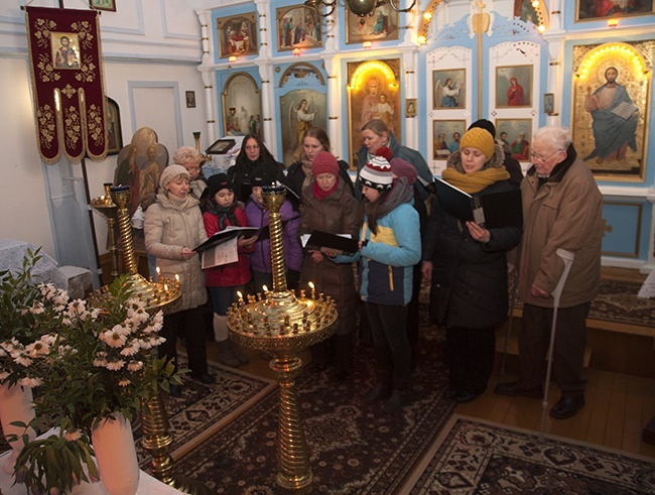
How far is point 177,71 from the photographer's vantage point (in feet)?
32.4

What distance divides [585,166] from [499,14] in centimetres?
406

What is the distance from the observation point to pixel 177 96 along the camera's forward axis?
32.4ft

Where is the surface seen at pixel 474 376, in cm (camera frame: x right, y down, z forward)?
(110, 97, 456)

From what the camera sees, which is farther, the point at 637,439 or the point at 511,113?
the point at 511,113

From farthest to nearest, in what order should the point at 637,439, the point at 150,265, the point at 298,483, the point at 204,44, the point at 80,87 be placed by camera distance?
the point at 204,44 > the point at 80,87 > the point at 150,265 > the point at 637,439 > the point at 298,483

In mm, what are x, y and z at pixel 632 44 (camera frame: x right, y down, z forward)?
(3297, -2191, 6559)

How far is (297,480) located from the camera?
2725 mm

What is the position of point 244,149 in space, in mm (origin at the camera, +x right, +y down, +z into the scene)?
(-788, -927, 5750)

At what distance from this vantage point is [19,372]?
227 cm

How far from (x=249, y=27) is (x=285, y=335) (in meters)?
8.22

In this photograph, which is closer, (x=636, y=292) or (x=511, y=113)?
(x=636, y=292)

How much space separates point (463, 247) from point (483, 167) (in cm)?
57

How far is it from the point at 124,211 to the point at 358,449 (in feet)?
7.37

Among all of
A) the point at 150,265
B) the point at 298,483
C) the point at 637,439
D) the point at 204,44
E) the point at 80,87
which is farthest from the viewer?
the point at 204,44

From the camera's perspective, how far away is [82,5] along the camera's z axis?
8.28 m

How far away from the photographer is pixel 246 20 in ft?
31.3

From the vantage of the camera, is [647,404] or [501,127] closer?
[647,404]

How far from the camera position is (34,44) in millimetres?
6934

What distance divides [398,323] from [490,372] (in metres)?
0.89

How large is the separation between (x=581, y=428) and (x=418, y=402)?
1.15 meters

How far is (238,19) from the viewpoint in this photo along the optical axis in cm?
964

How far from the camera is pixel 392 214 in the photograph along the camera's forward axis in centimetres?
411
